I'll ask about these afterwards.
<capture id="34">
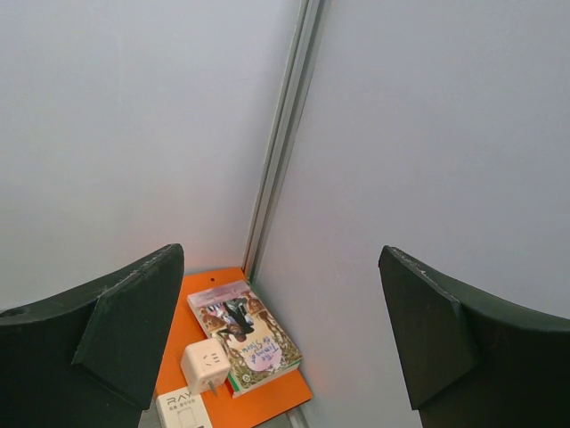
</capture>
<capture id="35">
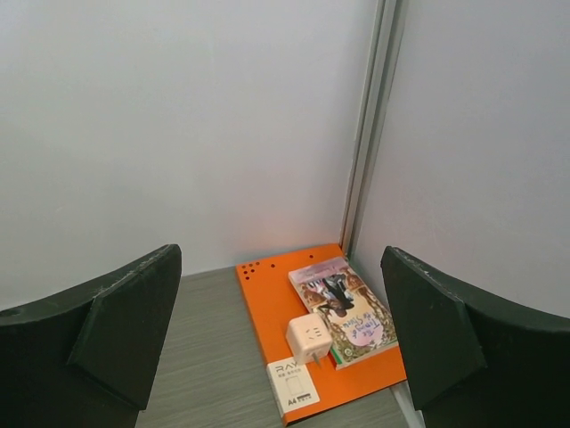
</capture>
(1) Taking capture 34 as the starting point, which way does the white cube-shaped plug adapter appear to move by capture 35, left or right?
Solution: right
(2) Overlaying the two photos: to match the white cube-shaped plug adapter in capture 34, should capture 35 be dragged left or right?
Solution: left
